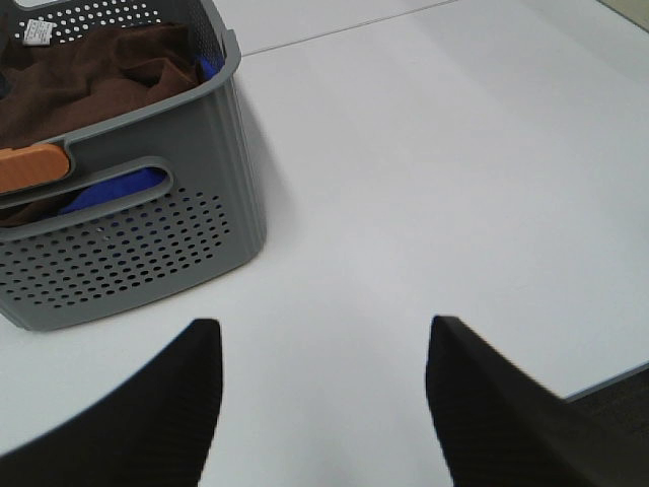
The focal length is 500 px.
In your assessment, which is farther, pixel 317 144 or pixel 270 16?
pixel 270 16

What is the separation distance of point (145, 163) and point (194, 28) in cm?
29.8

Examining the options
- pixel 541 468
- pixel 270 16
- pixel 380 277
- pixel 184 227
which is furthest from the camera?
pixel 270 16

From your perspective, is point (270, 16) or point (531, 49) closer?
point (531, 49)

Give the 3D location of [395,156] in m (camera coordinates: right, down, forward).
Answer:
(0.080, -0.071, 0.546)

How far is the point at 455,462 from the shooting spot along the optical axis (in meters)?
0.102

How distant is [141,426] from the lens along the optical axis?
0.240 feet

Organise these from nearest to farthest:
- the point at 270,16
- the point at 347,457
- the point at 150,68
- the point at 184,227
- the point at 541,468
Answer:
the point at 541,468
the point at 347,457
the point at 184,227
the point at 150,68
the point at 270,16

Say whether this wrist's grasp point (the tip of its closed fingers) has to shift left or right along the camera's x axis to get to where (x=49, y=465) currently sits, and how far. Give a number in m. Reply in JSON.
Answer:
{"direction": "left", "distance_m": 0.034}

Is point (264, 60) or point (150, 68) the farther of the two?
point (264, 60)

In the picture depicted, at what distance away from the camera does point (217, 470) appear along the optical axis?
1.135 ft

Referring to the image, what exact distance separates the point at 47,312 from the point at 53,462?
1.268 feet

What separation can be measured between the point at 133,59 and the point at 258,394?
0.356 metres

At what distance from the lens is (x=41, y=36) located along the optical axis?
1.817ft

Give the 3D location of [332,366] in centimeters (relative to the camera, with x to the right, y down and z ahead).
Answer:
(0.7, 11.3, 39.0)

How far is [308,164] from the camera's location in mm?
548

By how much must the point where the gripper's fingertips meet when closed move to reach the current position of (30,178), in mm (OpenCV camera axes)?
(-166, -56, 168)

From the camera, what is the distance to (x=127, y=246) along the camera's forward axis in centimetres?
37.2

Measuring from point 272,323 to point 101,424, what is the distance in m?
0.350

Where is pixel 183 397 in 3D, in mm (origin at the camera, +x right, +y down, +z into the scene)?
(-25, 32, 90)

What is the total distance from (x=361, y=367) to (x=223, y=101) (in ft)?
0.726

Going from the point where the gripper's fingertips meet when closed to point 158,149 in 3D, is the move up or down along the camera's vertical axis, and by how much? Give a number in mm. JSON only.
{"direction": "up", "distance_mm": 77}

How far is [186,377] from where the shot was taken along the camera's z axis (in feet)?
0.302

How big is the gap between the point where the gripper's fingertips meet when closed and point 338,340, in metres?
0.291

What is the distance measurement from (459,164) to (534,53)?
244 millimetres

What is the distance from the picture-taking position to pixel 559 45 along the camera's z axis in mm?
667

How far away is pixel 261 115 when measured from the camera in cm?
61.6
